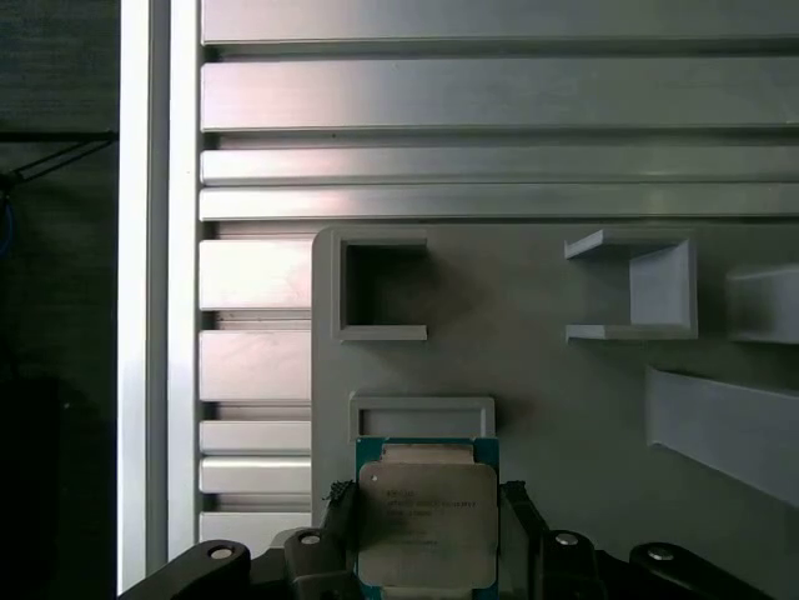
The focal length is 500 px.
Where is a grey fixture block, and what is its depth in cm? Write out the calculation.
Pixel: (658, 256)
Edge pixels: (631, 229), (631, 339)
Apparent size = 339 - 229 = 110 px
Physical size ≈ 3.8 cm
Distance = focal length × physical size / apparent size = 500 × 3.8 / 110 = 17.3 cm
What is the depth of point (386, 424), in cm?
19.9
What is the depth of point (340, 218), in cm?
21.9
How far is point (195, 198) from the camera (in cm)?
22.0
